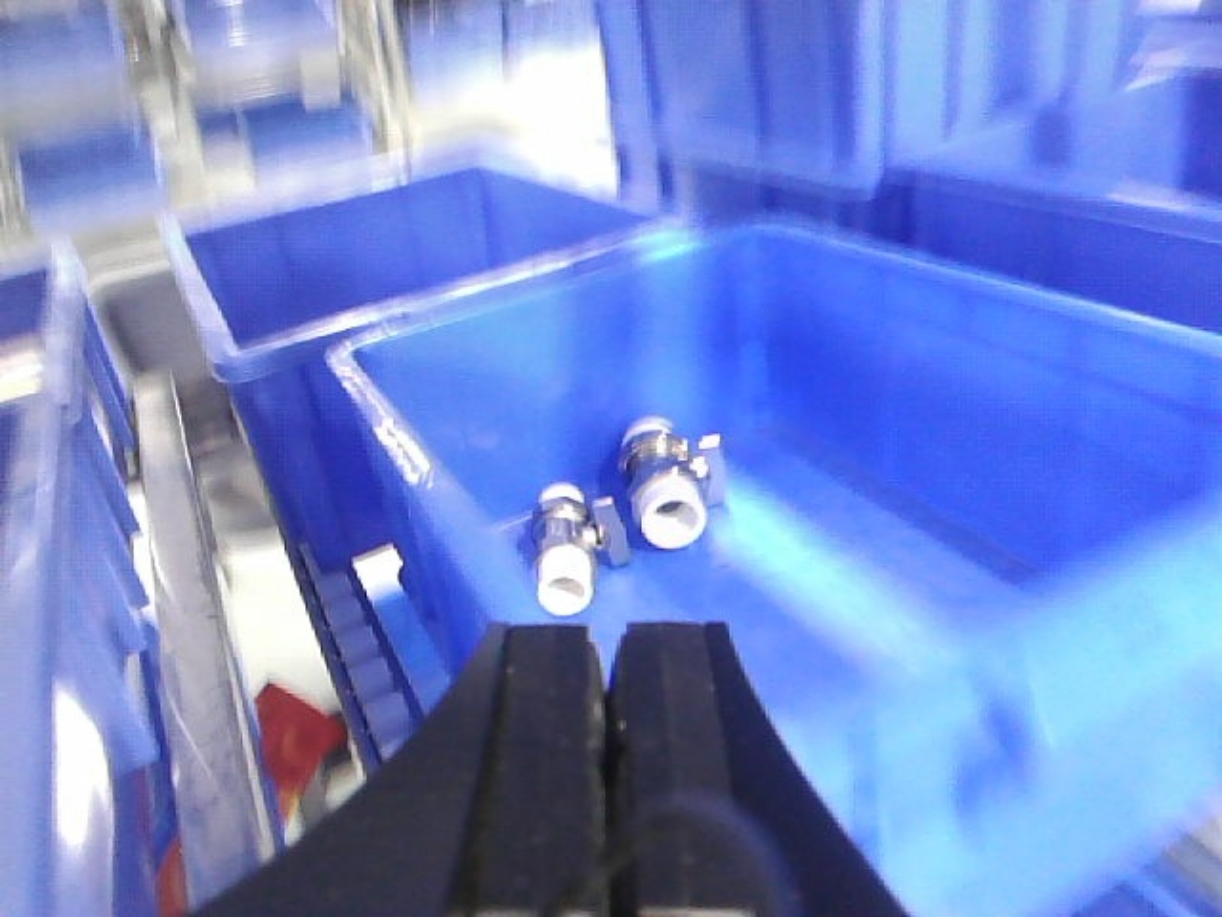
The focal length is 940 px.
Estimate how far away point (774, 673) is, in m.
0.48
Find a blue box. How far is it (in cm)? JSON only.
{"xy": [957, 558], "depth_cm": 52.3}
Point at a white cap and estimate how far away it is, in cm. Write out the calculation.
Pixel: (669, 505)
Opposite edges: (654, 476), (685, 546)
Apparent size = √((685 - 654)² + (546 - 476)²) = 77 px
Real size ≈ 4.7 cm
Distance from the camera = focal length · real size / apparent size = 940 · 4.7 / 77 = 57.4 cm
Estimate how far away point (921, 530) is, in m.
0.55
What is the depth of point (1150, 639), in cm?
29.2
